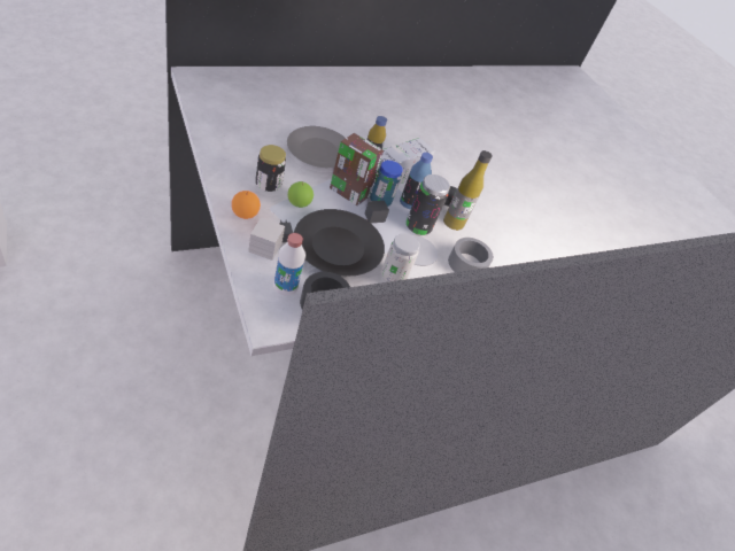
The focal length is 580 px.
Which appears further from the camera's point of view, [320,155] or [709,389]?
[709,389]

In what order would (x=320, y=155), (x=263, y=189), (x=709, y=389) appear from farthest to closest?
(x=709, y=389), (x=320, y=155), (x=263, y=189)

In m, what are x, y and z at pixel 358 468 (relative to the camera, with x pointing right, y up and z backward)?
(-0.021, -0.442, -1.335)

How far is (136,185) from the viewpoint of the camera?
2.60 metres

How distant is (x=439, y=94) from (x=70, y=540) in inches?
71.42

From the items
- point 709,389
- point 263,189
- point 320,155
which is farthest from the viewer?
point 709,389

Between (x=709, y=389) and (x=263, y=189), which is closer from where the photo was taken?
(x=263, y=189)

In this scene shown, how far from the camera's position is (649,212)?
72.71 inches

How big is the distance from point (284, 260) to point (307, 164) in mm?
488

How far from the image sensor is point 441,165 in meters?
1.76

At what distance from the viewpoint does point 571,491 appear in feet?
6.94

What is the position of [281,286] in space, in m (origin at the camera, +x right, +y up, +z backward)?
(-0.189, -0.024, -1.278)

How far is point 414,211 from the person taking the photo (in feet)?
4.90

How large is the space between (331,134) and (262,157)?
0.34 m

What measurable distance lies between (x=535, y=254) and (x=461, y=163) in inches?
15.15

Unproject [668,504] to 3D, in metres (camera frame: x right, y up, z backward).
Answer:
(1.082, -0.825, -2.178)

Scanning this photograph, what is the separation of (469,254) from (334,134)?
0.54 m

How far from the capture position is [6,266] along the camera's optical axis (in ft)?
7.07

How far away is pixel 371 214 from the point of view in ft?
4.92

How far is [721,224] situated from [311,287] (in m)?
1.38

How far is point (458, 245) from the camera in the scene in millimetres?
1473

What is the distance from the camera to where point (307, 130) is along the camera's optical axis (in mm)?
1706
